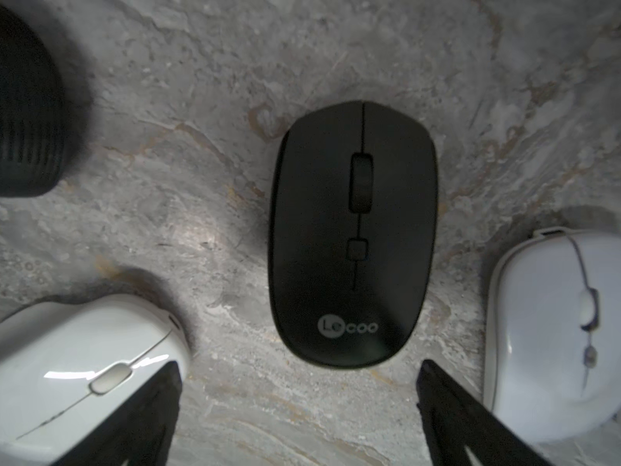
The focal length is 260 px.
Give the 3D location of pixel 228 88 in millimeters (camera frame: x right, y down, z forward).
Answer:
(-30, -49, 92)

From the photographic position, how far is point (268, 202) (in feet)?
0.35

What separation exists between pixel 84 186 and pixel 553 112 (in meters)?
0.18

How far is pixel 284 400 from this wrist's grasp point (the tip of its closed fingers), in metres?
0.06

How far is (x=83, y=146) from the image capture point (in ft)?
0.31

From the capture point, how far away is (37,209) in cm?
10.2

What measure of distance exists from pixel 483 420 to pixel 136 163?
0.13 m

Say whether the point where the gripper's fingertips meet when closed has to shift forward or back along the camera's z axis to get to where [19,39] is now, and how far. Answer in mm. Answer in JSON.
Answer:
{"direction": "back", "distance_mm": 21}

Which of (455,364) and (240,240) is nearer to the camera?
(240,240)

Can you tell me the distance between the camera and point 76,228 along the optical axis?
0.346 ft

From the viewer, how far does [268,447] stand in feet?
0.51

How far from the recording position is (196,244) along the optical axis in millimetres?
111

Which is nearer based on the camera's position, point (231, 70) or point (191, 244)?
point (231, 70)

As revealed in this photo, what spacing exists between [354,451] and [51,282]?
0.18 meters

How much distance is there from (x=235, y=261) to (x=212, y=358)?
53 millimetres

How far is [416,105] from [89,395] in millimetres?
173

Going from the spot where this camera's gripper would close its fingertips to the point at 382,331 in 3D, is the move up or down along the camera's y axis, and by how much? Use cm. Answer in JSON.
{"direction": "up", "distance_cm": 1.8}

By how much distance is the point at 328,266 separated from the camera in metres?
0.08

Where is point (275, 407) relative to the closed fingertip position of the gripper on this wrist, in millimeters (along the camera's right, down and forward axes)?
(-17, 41, 49)

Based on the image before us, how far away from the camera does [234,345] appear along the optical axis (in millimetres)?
130

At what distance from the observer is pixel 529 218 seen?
0.11 m

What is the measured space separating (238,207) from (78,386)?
9.4cm

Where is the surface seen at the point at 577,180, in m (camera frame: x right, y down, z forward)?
(0.109, -0.020, 0.109)

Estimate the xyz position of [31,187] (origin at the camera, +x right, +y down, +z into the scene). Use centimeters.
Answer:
(-9.7, -1.5, 8.6)

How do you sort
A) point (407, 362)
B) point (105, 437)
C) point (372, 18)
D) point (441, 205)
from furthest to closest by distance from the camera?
point (407, 362), point (441, 205), point (372, 18), point (105, 437)

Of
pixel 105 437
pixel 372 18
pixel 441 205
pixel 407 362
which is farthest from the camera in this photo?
pixel 407 362
